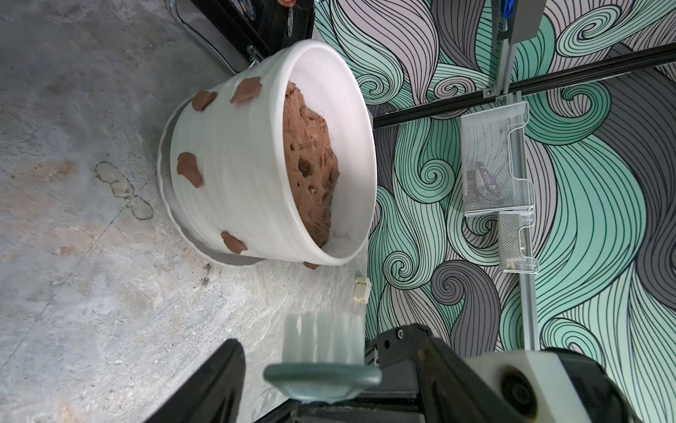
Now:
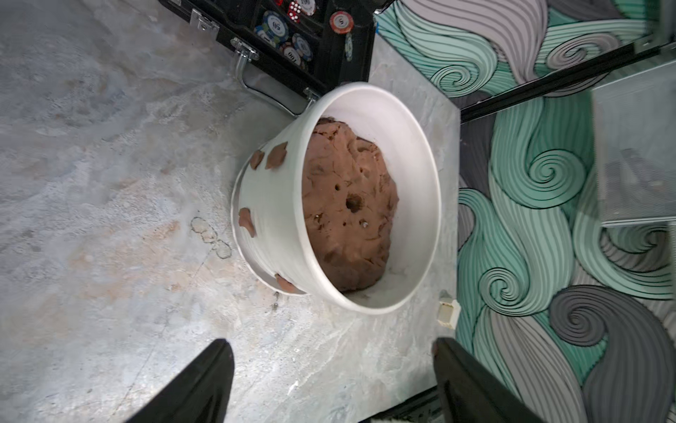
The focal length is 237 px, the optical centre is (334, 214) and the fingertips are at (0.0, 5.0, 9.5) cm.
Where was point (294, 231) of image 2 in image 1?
[272, 170]
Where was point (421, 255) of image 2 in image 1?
[362, 221]
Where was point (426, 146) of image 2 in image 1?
[369, 126]
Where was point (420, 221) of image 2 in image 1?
[360, 192]
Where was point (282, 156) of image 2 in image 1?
[254, 90]
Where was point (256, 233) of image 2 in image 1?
[204, 181]
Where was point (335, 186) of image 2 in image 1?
[290, 145]
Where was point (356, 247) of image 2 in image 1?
[307, 210]
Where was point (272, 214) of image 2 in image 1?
[236, 154]
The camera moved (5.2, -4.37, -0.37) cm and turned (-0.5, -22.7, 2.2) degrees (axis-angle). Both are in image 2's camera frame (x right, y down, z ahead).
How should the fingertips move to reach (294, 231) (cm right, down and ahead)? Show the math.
In image 1: (272, 170)
Lens distortion: small
With the camera's turn undone = (272, 170) rotated by (0.5, 22.7, -2.2) degrees = (366, 169)
Parallax in x = 366 − 294 = 72 px
Pixels from centre = 366 − 334 = 32 px
Depth = (focal length × move right − pixels from centre × move ahead) ÷ parallax = (237 × 5.2 − 32 × (-0.37)) ÷ 72 = (1232.4 − (-11.84)) ÷ 72 = 1244.24 ÷ 72 = 17.3 cm
Right of the camera = (x − centre x) × depth ÷ focal length = (294 − 334) × 17.3 ÷ 237 = -2.9 cm
Down from the camera = (y − centre y) × depth ÷ focal length = (231 − 214) × 17.3 ÷ 237 = 1.2 cm
From the fingertips = (right, down, depth) − fingertips = (-2.9, 1.2, 17.3) − (0.0, 5.0, 9.5) = (-2.9, -3.8, 7.8) cm
If I closed now, would that point be between the fingertips? no
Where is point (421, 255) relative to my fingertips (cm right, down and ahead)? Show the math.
In image 1: (362, 221)
Lens distortion: small
With the camera's turn undone = (362, 221) rotated by (0.5, 22.7, -2.2) degrees = (468, 217)
Parallax in x = 468 − 421 = 47 px
Pixels from centre = 468 − 334 = 134 px
Depth = (focal length × move right − pixels from centre × move ahead) ÷ parallax = (237 × 5.2 − 134 × (-0.37)) ÷ 47 = (1232.4 − (-49.58)) ÷ 47 = 1281.98 ÷ 47 = 27.3 cm
Right of the camera ≈ 10.0 cm
Down from the camera ≈ 4.4 cm
From the fingertips = (right, down, depth) − fingertips = (10.0, 4.4, 27.3) − (0.0, 5.0, 9.5) = (10.0, -0.6, 17.8) cm
If I closed now, would that point be between the fingertips? no
